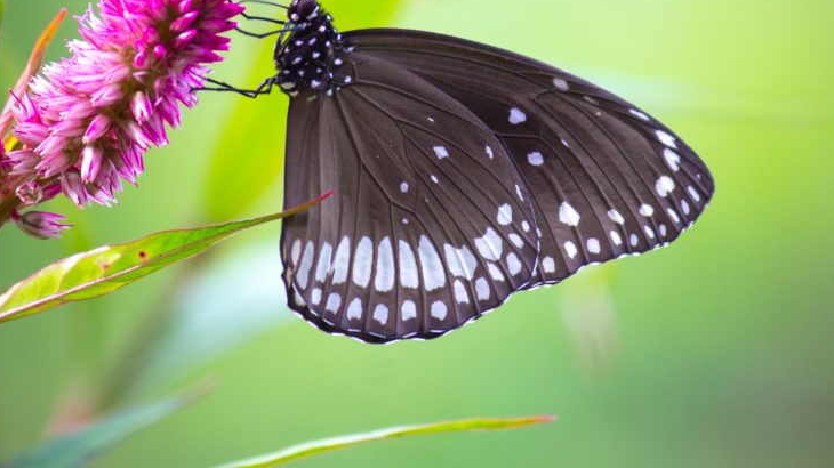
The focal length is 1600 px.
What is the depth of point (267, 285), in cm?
21.3
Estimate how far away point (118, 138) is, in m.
0.114
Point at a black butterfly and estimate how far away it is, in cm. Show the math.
Location: (457, 177)
Endpoints: (289, 167), (710, 194)
Size in pixels = sqrt((710 - 289)^2 + (194 - 167)^2) = 422 px
Physical size: about 4.8 cm
Distance = focal length * physical size / size in pixels = 1600 * 4.8 / 422 = 18.2 cm
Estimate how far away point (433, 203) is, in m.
0.189
